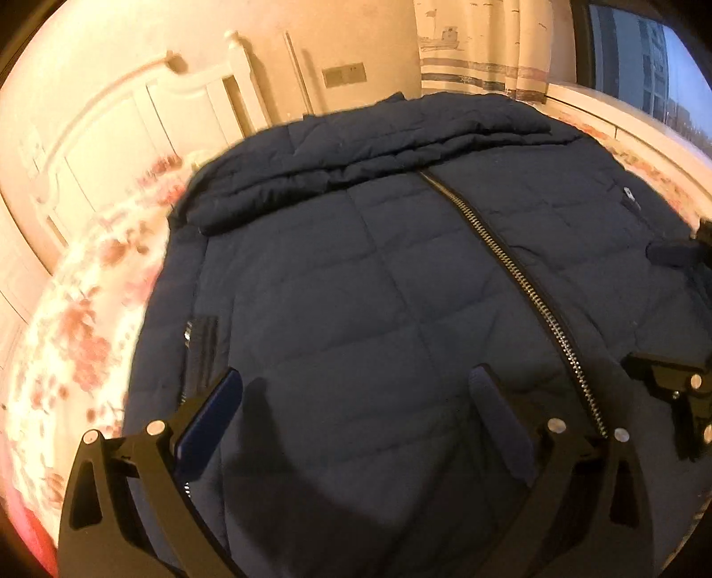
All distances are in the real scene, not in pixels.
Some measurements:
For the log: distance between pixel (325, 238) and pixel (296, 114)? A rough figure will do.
Best guess: 108 cm.
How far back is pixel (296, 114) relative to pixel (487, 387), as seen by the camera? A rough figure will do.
Close to 88 cm.
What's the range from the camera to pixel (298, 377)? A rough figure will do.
It's 12 cm away.
